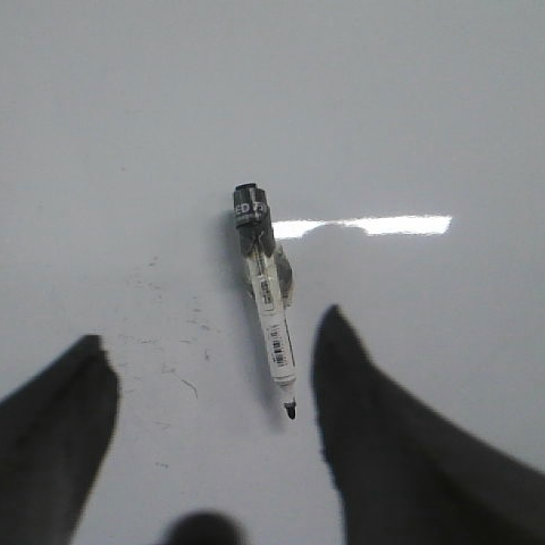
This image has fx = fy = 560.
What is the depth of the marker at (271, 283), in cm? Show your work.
True size: about 11.6 cm
Endpoints: (247, 184), (295, 379)
Size in the image = sqrt((295 - 247)^2 + (379 - 184)^2) = 201 px
Distance from the camera = focal length * true size / size in the image = 560 * 11.6 / 201 = 32.3 cm
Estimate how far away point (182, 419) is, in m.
0.343
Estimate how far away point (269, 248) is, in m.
0.319
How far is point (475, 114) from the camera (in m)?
0.347
